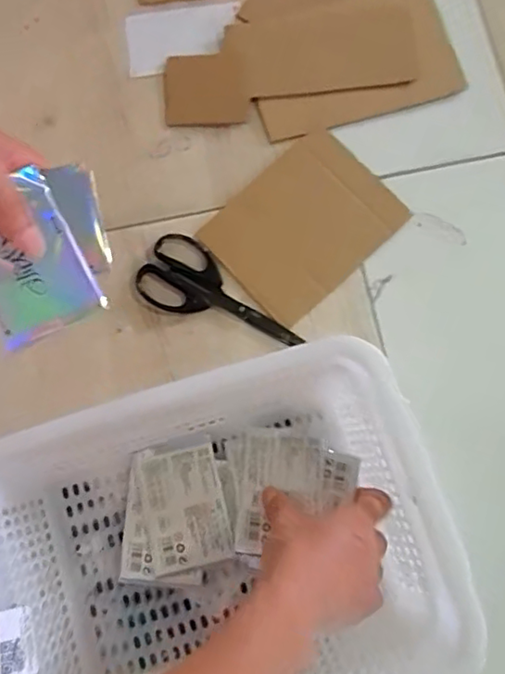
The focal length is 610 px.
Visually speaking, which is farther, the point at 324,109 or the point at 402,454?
the point at 324,109

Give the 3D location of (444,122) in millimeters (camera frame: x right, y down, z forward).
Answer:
(204, -230, 670)

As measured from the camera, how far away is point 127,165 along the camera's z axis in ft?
2.106

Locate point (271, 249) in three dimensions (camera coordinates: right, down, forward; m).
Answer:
(0.019, -0.090, 0.632)

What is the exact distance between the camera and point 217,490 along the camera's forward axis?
0.548 m

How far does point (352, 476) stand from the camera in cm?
53.5

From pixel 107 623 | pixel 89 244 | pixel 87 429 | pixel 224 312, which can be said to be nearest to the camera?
pixel 89 244

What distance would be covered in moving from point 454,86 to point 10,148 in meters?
0.494

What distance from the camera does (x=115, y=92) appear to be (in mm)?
656

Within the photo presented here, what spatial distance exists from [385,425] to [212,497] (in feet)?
0.541

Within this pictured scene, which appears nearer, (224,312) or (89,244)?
(89,244)

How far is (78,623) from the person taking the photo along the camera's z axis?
0.536 m

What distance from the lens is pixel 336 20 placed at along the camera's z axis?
672mm

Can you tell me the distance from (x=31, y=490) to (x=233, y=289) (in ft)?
0.891

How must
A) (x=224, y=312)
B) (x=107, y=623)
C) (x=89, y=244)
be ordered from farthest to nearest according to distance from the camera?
1. (x=224, y=312)
2. (x=107, y=623)
3. (x=89, y=244)

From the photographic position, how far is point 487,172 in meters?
0.667

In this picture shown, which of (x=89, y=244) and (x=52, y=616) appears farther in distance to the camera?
(x=52, y=616)

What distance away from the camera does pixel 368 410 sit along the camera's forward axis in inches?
20.22

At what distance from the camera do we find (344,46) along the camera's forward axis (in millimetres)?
667

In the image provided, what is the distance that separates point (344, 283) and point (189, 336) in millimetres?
166

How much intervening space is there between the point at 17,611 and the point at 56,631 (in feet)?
0.185

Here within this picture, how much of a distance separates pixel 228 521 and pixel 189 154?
377mm

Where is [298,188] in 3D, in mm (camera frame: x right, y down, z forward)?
(48, -158, 654)
